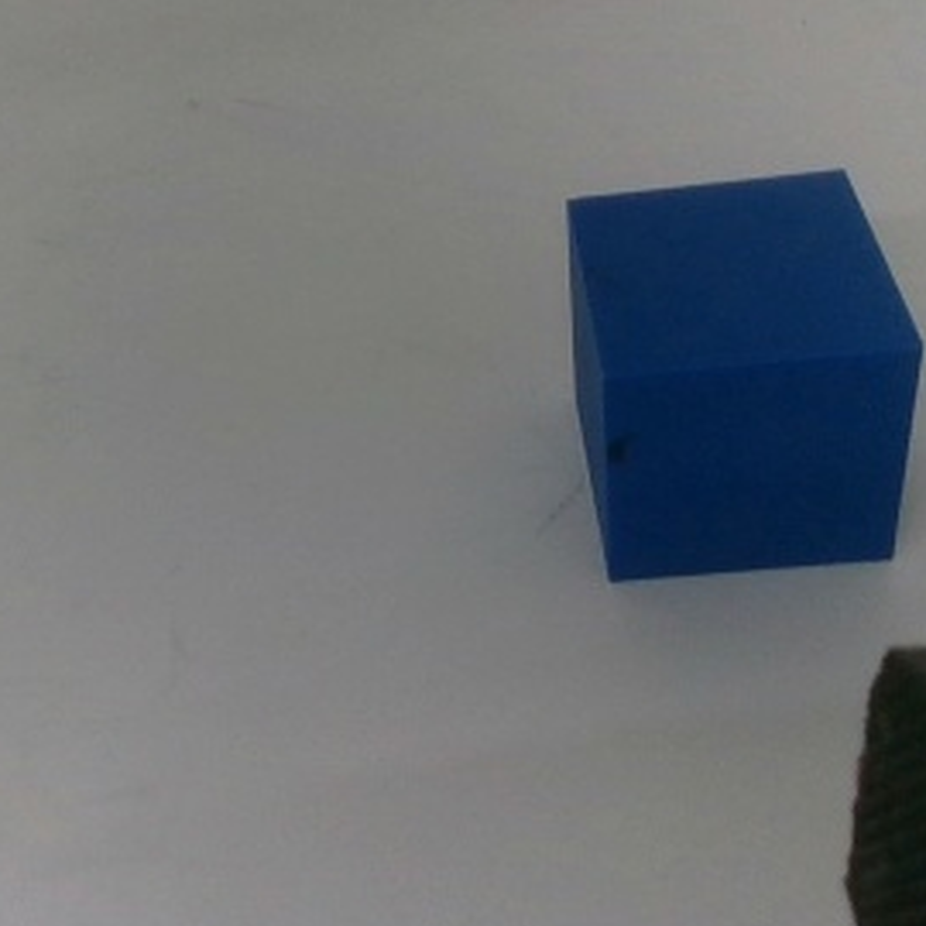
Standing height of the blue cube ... 0.05 m.
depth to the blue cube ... 0.25 m.
